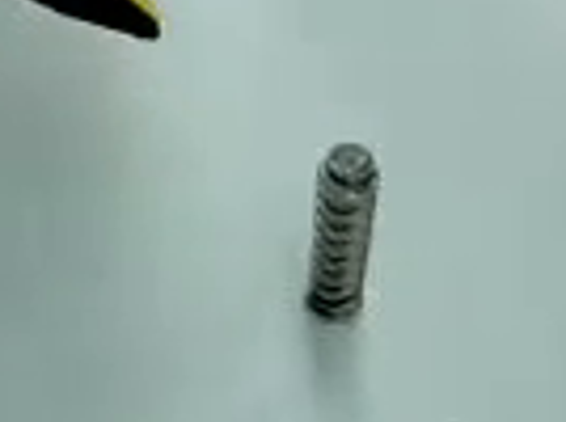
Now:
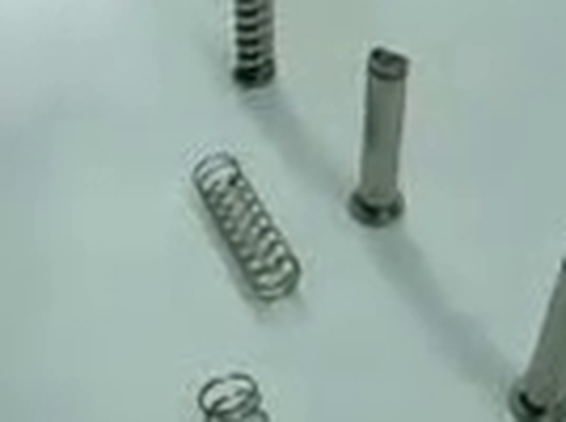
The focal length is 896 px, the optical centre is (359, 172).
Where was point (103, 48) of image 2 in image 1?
[166, 199]
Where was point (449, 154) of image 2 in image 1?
out of view
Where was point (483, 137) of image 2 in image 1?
out of view
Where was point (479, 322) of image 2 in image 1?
out of view
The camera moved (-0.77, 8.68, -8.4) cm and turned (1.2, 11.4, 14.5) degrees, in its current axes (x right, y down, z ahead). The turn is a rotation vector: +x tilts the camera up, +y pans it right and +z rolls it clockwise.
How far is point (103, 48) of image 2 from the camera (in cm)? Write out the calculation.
Match in image 1: (166, 199)
Lens distortion: too large to triangulate
Depth ≈ 34.8 cm
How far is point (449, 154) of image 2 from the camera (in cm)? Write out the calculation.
Match in image 1: out of view, so can't triangulate
Depth ≈ 31.1 cm
